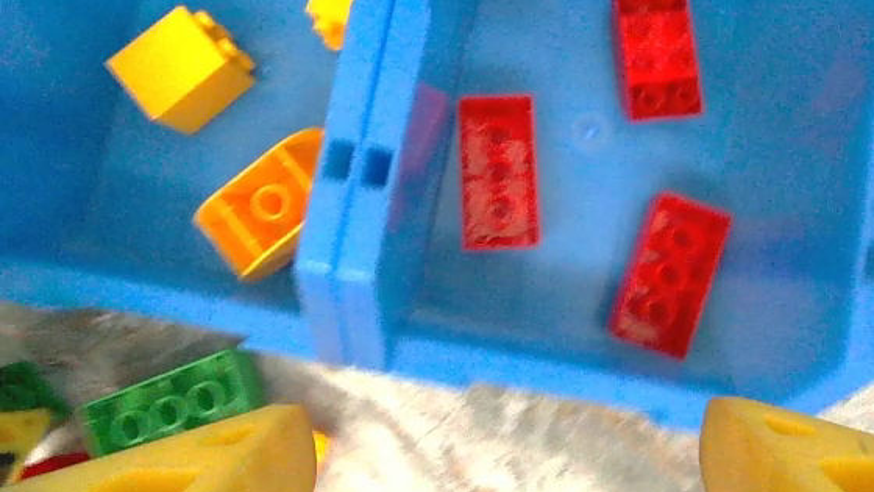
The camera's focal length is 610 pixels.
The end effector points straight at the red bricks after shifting 3 inches right and 1 inch up.
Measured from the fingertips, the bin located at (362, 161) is 4 inches away.
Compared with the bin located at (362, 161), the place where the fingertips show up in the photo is lower.
